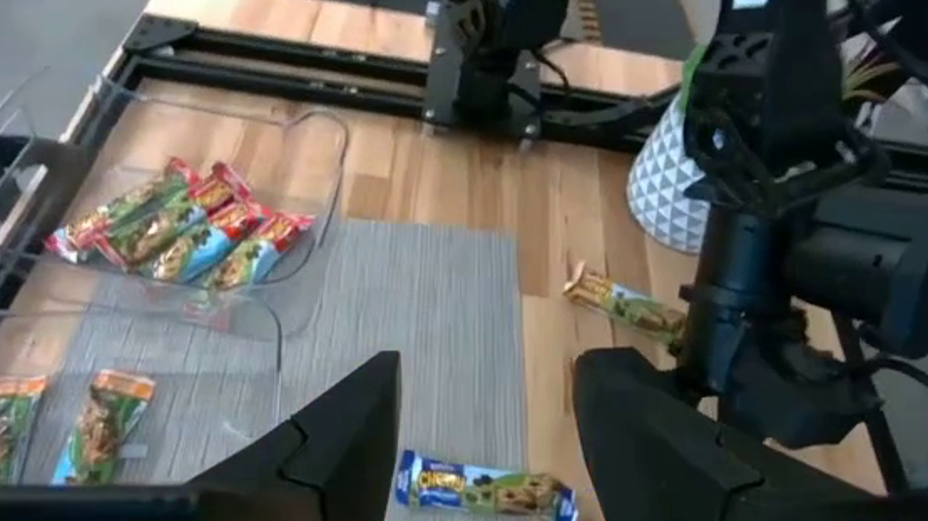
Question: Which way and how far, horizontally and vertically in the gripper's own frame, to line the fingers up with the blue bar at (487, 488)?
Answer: right by 1.7 cm, down by 21.3 cm

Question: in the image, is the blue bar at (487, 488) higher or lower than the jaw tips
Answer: lower

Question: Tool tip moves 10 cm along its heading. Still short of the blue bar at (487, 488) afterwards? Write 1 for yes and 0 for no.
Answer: 1

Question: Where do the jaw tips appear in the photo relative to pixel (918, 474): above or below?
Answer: above

